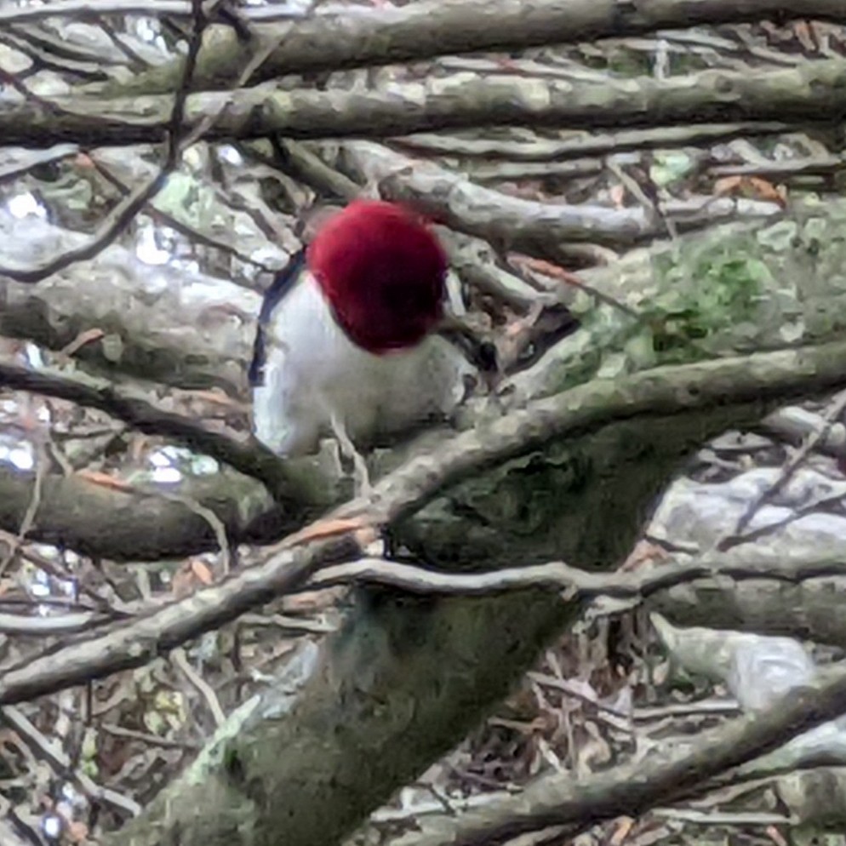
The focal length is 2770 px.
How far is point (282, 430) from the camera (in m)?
0.882
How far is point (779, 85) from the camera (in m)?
0.728
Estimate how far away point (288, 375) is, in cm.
86.3
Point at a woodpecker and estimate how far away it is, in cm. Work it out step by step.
Pixel: (357, 335)
Opposite edges: (295, 455), (415, 215)
Span in the image = sqrt((415 - 295)**2 + (455 - 215)**2) = 268 px
Real span ~ 8.2 cm
Distance from the camera = focal length * real span / span in the image = 2770 * 8.2 / 268 = 84.8 cm
